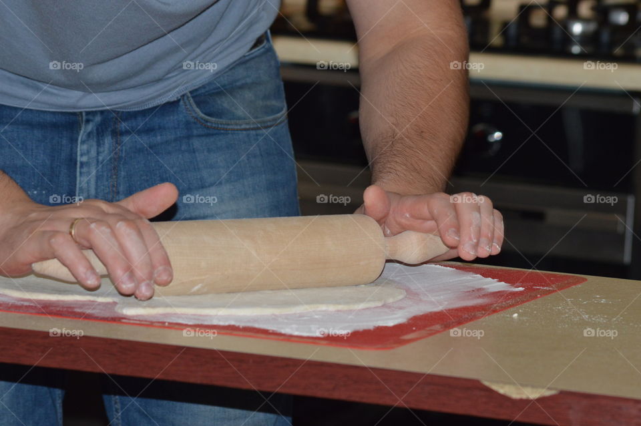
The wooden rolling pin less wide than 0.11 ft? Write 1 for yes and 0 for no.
0
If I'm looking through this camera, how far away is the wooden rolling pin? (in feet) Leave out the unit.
4.0
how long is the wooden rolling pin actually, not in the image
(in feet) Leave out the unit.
1.3
